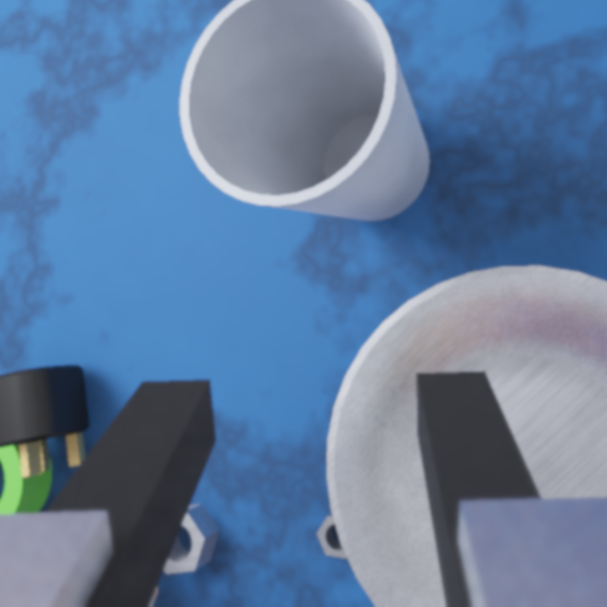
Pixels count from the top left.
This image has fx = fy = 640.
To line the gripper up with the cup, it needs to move 0.015m left.
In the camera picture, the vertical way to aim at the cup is up.
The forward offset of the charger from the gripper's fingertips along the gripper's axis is 0.160m.
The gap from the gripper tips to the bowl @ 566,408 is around 0.167m.
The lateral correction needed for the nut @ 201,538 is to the left.
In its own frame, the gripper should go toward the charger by 0.140m left and 0.088m down.
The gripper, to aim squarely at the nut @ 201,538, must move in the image down.
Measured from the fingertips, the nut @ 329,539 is 0.186m away.
